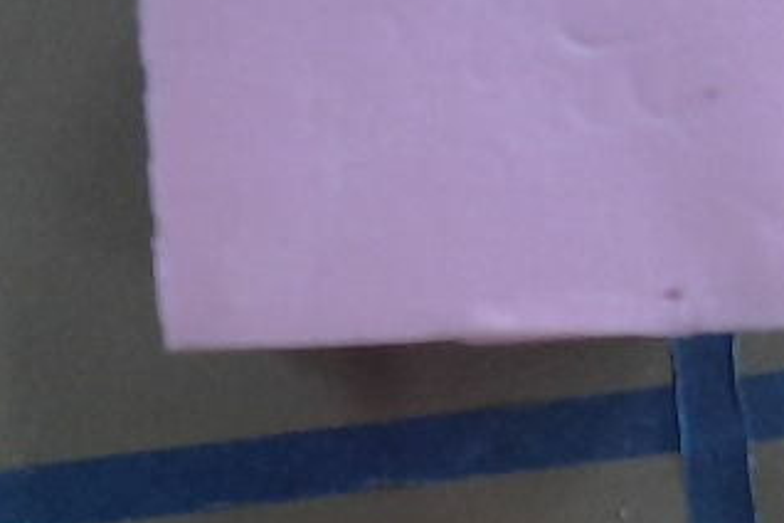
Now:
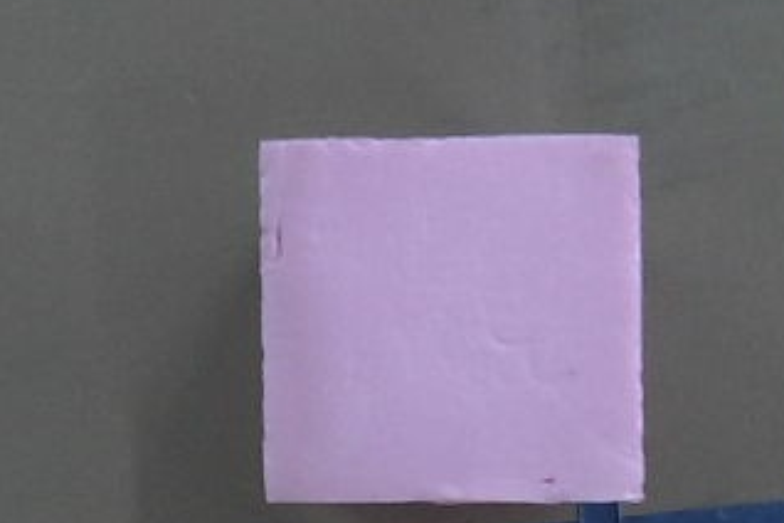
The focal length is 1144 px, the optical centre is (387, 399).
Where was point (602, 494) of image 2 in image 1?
[769, 315]
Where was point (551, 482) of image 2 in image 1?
[676, 296]
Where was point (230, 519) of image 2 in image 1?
[151, 397]
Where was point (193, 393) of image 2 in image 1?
[85, 209]
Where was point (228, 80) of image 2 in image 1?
out of view
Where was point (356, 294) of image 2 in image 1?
out of view
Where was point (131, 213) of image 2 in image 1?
out of view
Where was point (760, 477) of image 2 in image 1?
out of view
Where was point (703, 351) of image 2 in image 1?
out of view
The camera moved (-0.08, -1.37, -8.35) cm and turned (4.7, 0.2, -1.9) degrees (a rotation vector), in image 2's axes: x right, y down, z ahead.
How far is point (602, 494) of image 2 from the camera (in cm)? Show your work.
Match in image 1: (769, 315)
Lens distortion: small
With the camera's turn undone = (769, 315) rotated by (-4.7, -0.2, 1.9) degrees = (765, 422)
Disparity in x = 765 - 602 = 163 px
Pixels from centre = 765 - 387 = 378 px
Depth = (focal length * move right - pixels from centre * move ahead) / disparity = (1144 * (-0.08) - 378 * (-8.35)) / 163 = (-91.52 - (-3156.3)) / 163 = 3064.78 / 163 = 18.8 cm
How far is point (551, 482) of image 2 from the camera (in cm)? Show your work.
Match in image 1: (676, 296)
Lens distortion: small
With the camera's turn undone = (676, 296) rotated by (-4.7, -0.2, 1.9) degrees = (672, 400)
Disparity in x = 672 - 551 = 121 px
Pixels from centre = 672 - 387 = 285 px
Depth = (focal length * move right - pixels from centre * move ahead) / disparity = (1144 * (-0.08) - 285 * (-8.35)) / 121 = (-91.52 - (-2379.75)) / 121 = 2288.23 / 121 = 18.9 cm
